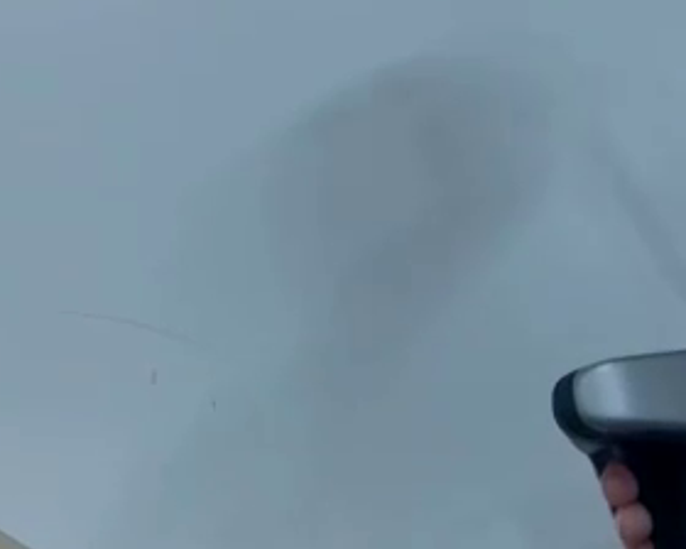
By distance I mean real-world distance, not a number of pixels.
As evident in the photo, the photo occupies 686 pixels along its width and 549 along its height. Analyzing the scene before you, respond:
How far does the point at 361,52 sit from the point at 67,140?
0.377m

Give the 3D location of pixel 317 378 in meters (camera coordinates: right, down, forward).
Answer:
(-0.023, 0.089, 0.310)

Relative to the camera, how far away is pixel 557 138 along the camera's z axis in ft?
1.206

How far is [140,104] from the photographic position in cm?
43.7

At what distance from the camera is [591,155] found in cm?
35.9

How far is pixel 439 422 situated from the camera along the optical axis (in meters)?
0.287

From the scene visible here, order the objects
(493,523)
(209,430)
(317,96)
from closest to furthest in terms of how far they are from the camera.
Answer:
(493,523)
(209,430)
(317,96)

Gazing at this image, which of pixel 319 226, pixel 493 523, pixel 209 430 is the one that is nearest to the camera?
pixel 493 523

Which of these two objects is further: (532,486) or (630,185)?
(630,185)

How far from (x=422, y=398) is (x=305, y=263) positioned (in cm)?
16.0

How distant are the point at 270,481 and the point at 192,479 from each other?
7.7 cm

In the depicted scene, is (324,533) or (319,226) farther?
(319,226)

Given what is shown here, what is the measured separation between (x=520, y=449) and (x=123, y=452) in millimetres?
377

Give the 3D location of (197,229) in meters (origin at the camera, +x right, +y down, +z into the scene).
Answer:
(-0.143, -0.049, 0.368)

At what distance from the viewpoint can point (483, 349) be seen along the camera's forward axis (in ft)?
0.997

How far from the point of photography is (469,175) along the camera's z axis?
14.13 inches

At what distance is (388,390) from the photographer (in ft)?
0.985

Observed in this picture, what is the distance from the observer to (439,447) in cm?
28.0

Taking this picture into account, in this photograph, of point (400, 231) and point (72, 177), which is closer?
point (400, 231)

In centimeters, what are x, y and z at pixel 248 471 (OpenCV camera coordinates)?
(-8.7, 16.9, 29.0)

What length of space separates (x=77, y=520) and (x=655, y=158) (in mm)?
756

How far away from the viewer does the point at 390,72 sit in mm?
409

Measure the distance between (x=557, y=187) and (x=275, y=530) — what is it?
427 mm
